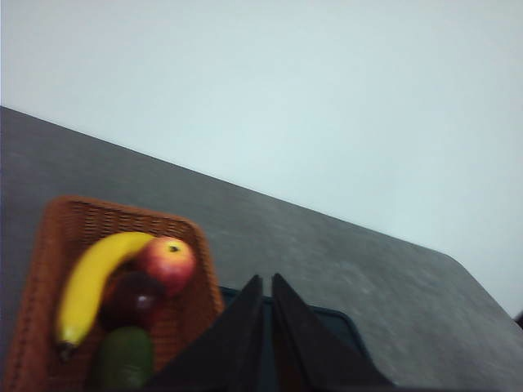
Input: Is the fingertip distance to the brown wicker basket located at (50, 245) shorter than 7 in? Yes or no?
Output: No.
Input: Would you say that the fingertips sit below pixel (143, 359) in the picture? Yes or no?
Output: No.
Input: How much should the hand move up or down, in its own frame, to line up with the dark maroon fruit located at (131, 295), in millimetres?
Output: The up/down offset of the dark maroon fruit located at (131, 295) from the tool axis, in the gripper's own frame, is 159 mm down.
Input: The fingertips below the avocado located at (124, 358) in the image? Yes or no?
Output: No.
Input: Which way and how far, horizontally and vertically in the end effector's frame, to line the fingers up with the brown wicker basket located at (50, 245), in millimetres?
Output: The alignment correction needed for the brown wicker basket located at (50, 245) in the tool frame is 229 mm left and 114 mm down.
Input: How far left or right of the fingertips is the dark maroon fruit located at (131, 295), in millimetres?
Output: Approximately 141 mm left.
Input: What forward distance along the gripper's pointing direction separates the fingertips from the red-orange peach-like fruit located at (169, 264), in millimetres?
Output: Roughly 274 mm.
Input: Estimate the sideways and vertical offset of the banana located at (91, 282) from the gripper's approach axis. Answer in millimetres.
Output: Aligning the claw with the banana located at (91, 282) in gripper coordinates takes 185 mm left and 151 mm down.
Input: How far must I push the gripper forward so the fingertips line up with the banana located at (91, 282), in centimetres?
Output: Approximately 23.0 cm.
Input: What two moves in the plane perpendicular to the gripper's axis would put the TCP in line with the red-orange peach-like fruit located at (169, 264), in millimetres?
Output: Move the gripper 116 mm left and 155 mm down.
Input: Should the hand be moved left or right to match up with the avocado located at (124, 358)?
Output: I'd say left.
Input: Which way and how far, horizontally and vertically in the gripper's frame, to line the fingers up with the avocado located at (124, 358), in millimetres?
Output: Aligning the claw with the avocado located at (124, 358) in the tool frame takes 125 mm left and 173 mm down.
